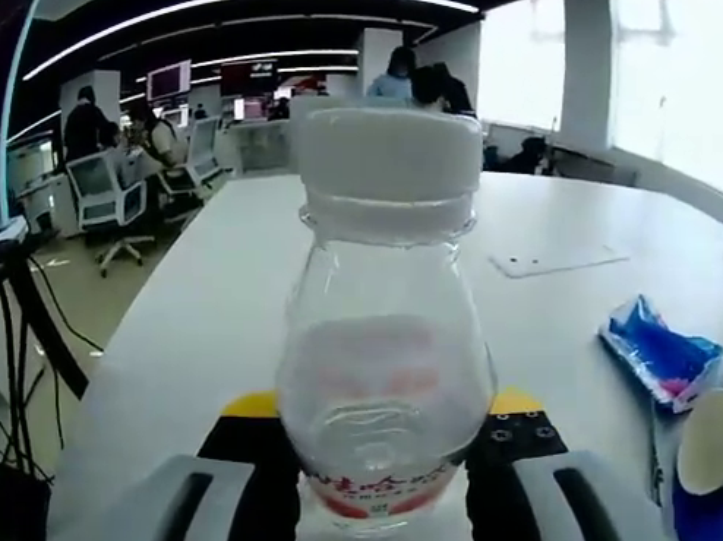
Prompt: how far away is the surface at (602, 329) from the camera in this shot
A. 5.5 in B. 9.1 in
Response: B

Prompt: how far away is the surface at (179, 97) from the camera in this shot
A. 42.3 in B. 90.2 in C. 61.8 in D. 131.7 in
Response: B

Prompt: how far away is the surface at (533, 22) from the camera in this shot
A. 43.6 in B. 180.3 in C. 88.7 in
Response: C

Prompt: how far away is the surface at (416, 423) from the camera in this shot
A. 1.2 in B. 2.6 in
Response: B

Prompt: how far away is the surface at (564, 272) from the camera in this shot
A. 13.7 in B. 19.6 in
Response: A

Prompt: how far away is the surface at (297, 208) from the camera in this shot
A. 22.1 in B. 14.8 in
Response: A

